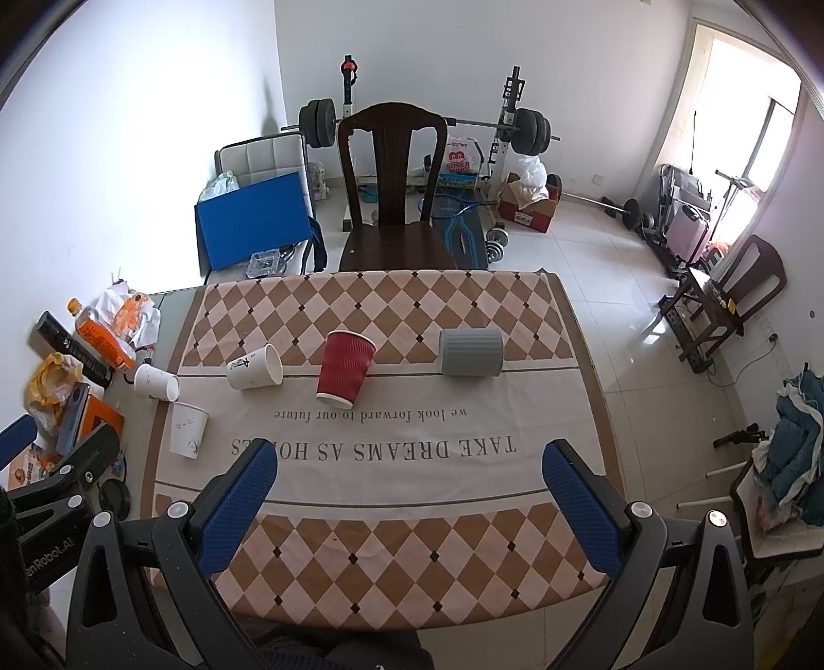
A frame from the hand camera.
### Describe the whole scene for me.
A table with a brown and cream diamond-patterned cloth has several cups lying on it, with assorted items crowded along its left side. Dark robot grippers with blue pads reach in from the bottom of the view. Behind the table are a dark wooden chair, a barbell on a rack and a white-tiled floor, with a bright window on the right.

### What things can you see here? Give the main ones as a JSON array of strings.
["red ribbed cup", "grey ribbed cup", "white cups", "patterned tablecloth", "dark wooden chairs", "barbell on a rack", "blue panel", "orange bottle", "robot grippers", "window"]

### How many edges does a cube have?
A cube has 12 edges.

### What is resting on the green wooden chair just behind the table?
The wooden chair just behind the table is dark brown, not green, and its seat looks empty.

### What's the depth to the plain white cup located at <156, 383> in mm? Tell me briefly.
Along the camera's viewing axis, the plain white cup located at <156, 383> is 459 millimeters out.

